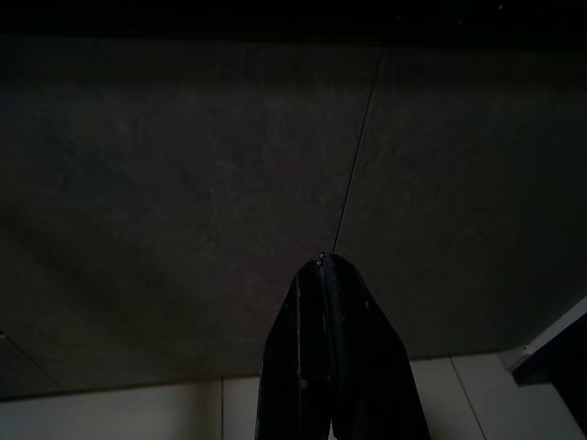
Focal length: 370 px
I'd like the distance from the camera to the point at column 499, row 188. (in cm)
44.7 centimetres
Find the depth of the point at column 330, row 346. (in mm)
70 millimetres
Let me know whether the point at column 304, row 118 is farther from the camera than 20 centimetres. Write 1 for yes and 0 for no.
1
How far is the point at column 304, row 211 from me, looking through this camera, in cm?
42.9 centimetres
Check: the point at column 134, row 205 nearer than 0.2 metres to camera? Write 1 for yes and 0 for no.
0
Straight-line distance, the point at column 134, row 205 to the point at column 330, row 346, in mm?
363 millimetres
